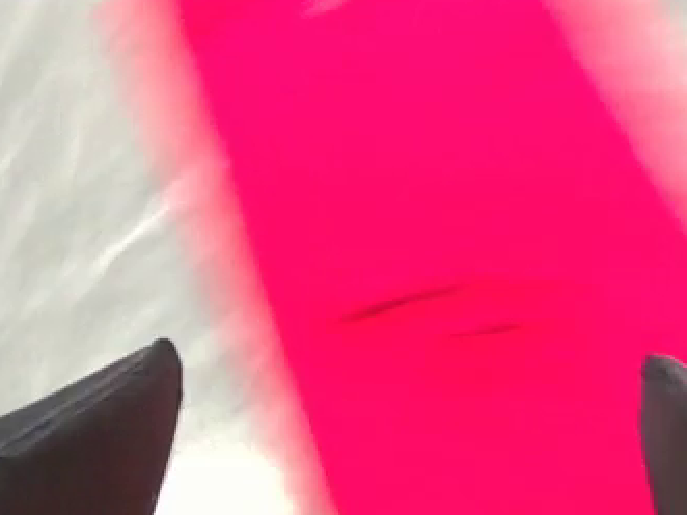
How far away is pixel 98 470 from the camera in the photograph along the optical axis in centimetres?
12.0

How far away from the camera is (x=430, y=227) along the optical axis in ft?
1.28

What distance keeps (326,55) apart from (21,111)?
149 mm

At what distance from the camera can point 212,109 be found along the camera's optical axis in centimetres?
41.3

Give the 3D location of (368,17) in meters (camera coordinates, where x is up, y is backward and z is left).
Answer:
(0.127, -0.435, -0.014)

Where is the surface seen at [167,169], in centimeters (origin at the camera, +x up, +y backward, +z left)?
(4.2, -40.1, 8.3)

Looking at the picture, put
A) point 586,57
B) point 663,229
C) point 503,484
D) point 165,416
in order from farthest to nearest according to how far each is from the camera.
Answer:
point 586,57 > point 663,229 > point 503,484 > point 165,416

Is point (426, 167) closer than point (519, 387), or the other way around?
point (519, 387)

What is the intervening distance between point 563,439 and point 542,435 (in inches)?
0.40

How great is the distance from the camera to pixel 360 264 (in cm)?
38.2

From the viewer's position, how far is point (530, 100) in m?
0.42

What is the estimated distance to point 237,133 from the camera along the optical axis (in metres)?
0.41

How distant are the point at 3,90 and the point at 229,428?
196mm

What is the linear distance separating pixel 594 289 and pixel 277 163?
0.17 meters

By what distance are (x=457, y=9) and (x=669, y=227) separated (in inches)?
6.42

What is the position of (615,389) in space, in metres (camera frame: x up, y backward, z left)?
(-0.063, -0.373, -0.129)

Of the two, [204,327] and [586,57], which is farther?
[586,57]

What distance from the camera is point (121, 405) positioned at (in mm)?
128

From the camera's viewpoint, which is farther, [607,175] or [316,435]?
[607,175]

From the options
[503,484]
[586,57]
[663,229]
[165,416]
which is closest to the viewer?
[165,416]

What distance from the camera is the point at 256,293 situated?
0.38 metres

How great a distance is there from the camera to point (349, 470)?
1.170 feet

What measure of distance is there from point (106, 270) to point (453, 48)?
20.8cm
